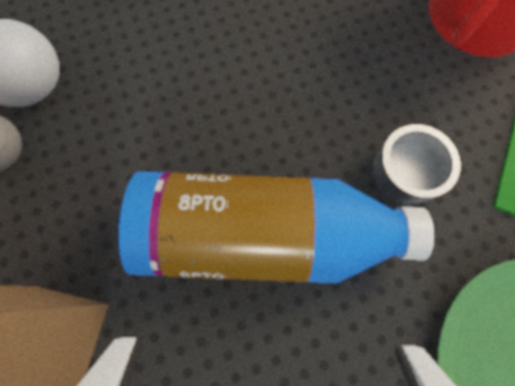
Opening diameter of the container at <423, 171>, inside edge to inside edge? approximately 40 millimeters
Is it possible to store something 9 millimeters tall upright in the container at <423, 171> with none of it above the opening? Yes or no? yes
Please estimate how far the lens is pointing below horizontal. approximately 76°
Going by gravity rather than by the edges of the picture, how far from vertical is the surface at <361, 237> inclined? approximately 59°
